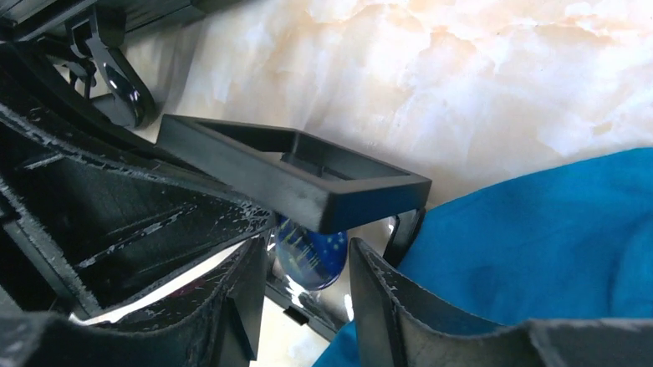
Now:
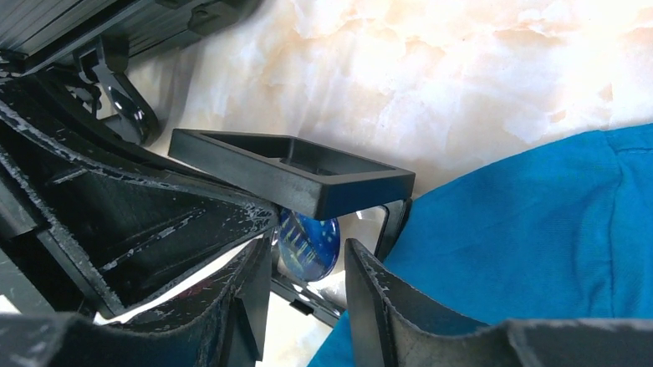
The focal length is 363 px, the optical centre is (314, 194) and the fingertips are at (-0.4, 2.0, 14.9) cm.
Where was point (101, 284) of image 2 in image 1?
[76, 283]
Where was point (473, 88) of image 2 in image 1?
[505, 89]
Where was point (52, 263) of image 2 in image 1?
[20, 258]
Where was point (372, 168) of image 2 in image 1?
[384, 172]
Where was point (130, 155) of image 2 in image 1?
[117, 141]
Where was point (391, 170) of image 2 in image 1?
[405, 175]
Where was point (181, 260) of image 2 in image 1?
[167, 259]
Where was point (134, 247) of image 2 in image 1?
[115, 244]
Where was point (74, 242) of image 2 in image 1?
[47, 235]
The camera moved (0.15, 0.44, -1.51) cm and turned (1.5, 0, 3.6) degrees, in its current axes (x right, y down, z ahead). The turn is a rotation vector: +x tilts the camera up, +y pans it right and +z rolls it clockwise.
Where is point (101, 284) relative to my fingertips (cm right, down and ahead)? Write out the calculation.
In image 1: (76, 283)
Lens distortion: small
Without the rotation = (76, 283) rotated by (-1.5, 0, -3.6) degrees = (81, 308)
Disparity in y = 308 - 284 = 24 px
Pixels from centre = 308 - 194 = 114 px
Depth = (focal length × move down - pixels from centre × move ahead) / disparity = (363 × 0.44 - 114 × (-1.51)) / 24 = (159.72 - (-172.14)) / 24 = 331.86 / 24 = 13.8 cm
Right of the camera = (x - centre x) × depth / focal length = (101 - 314) × 13.8 / 363 = -8.1 cm
Down from the camera = (y - centre y) × depth / focal length = (284 - 194) × 13.8 / 363 = 3.4 cm
From the fingertips = (right, down, depth) - fingertips = (-8.1, 3.4, 13.8) - (-0.4, 2.0, 14.9) = (-7.7, 1.4, -1.1) cm
Between the fingers? no
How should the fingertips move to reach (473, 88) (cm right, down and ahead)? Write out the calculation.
In image 1: (505, 89)
Lens distortion: small
Without the rotation = (505, 89) rotated by (-1.5, 0, -3.6) degrees = (497, 88)
Disparity in x = 497 - 473 = 24 px
Pixels from centre = 497 - 314 = 183 px
Depth = (focal length × move right - pixels from centre × move ahead) / disparity = (363 × 0.15 - 183 × (-1.51)) / 24 = (54.45 - (-276.33)) / 24 = 330.78 / 24 = 13.8 cm
Right of the camera = (x - centre x) × depth / focal length = (473 - 314) × 13.8 / 363 = 6.0 cm
Down from the camera = (y - centre y) × depth / focal length = (88 - 194) × 13.8 / 363 = -4.0 cm
From the fingertips = (right, down, depth) - fingertips = (6.0, -4.0, 13.8) - (-0.4, 2.0, 14.9) = (6.4, -6.0, -1.1) cm
Between the fingers? no
